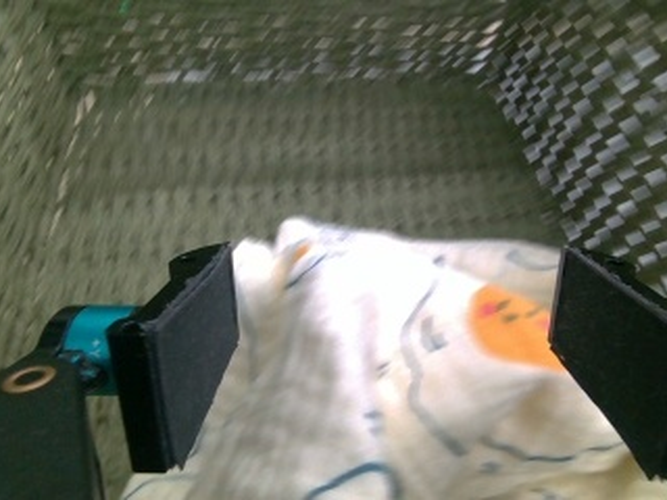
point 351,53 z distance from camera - 271 millimetres
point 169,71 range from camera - 266 millimetres
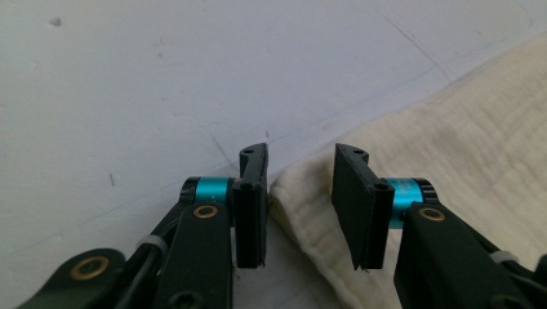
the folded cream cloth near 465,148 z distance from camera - 141 millimetres
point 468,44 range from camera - 190 millimetres
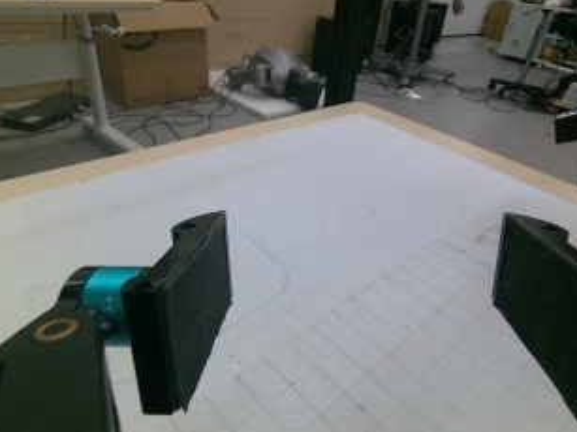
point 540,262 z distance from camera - 82 millimetres
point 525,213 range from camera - 404 millimetres
